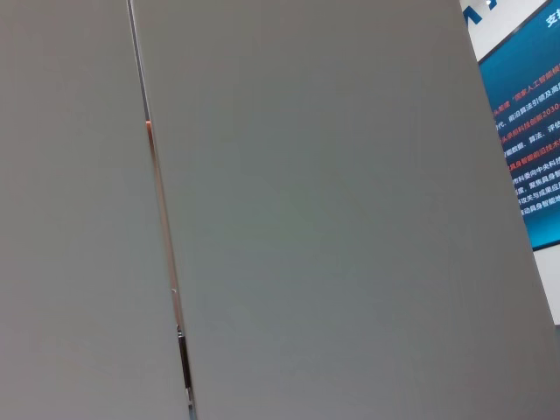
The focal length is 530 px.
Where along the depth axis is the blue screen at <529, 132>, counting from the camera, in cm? The depth is 653.0 centimeters.
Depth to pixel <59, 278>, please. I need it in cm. I'd estimate 42.1 centimeters.
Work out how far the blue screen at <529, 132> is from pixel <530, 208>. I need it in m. About 1.008 meters, straight-line.
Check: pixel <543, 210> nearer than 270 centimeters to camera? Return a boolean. false
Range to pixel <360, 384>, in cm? Close to 49.8 centimeters.
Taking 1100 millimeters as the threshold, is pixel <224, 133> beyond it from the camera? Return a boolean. false
